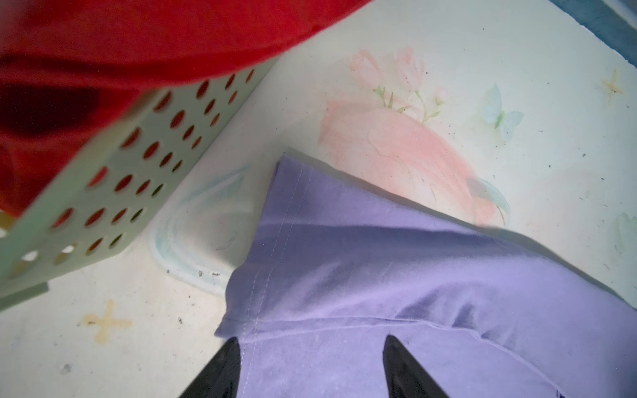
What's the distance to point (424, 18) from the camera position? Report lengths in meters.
About 0.174 m.

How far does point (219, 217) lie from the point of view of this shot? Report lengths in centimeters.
About 14.1 cm.

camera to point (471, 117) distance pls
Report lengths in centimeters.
About 18.9 cm.

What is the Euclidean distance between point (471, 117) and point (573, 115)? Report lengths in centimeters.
About 12.6 cm.

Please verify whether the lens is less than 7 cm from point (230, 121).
No.

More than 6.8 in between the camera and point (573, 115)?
Yes.

